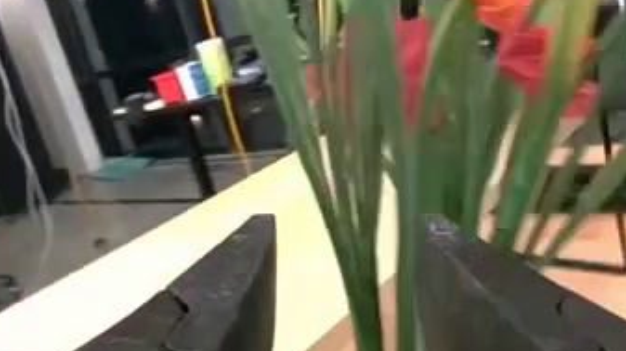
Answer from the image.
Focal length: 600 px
Relative to the camera, the spot at (95,350) sits at a depth of 0.061 m.
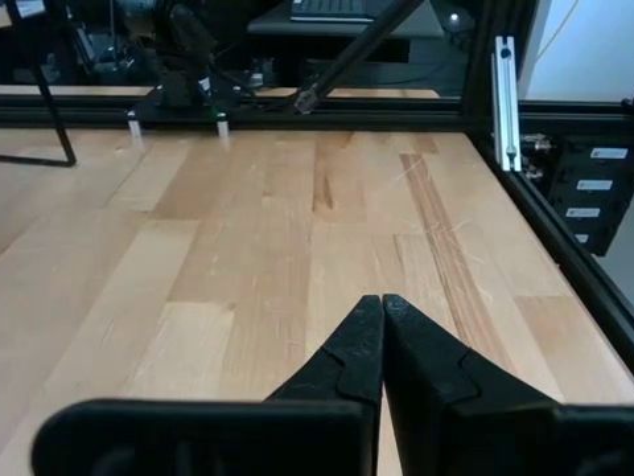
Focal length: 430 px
Relative to the camera, the spot at (357,317) sits at a depth of 0.089 m.
